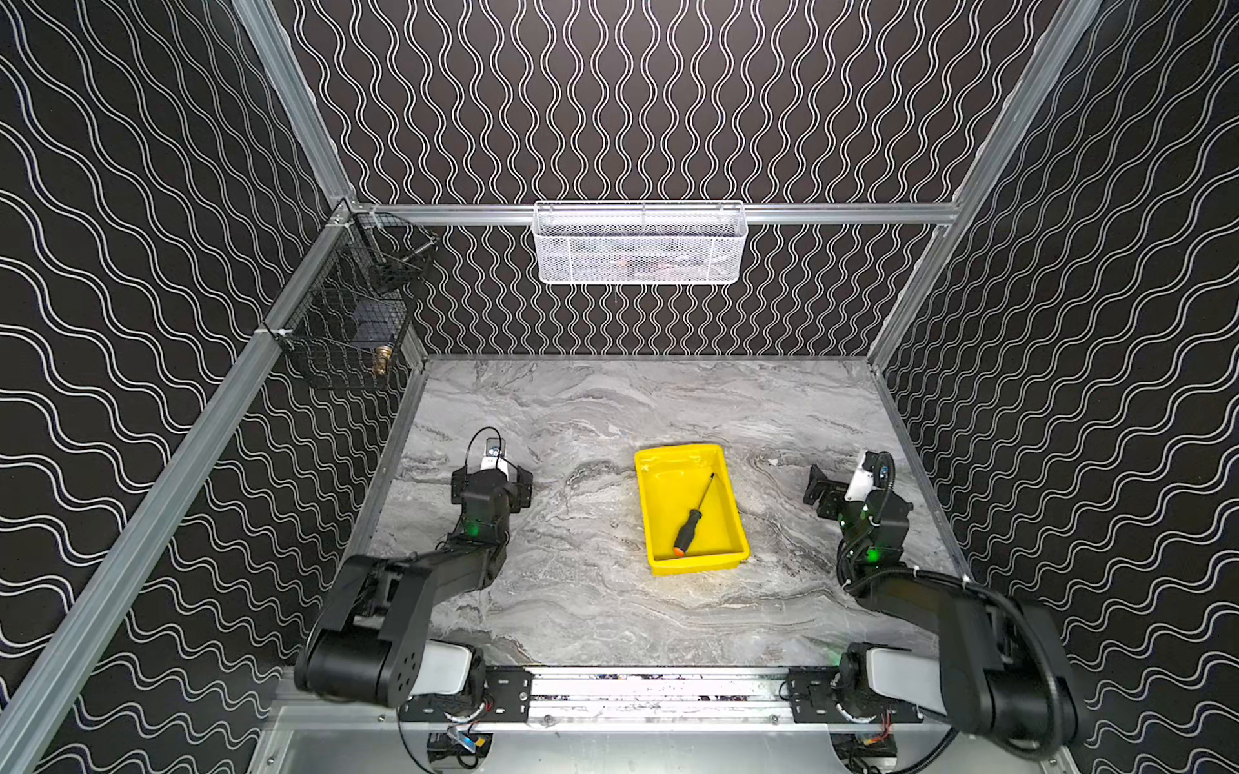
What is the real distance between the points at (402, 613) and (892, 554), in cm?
64.8
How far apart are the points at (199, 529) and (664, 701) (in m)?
0.704
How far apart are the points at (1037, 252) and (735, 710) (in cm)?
87.9
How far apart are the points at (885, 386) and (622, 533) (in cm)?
80.4
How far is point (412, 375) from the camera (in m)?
1.263
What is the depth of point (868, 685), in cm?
65.1
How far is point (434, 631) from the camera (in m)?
0.824
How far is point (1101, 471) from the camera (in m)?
0.661
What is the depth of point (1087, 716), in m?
0.414
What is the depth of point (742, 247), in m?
0.895
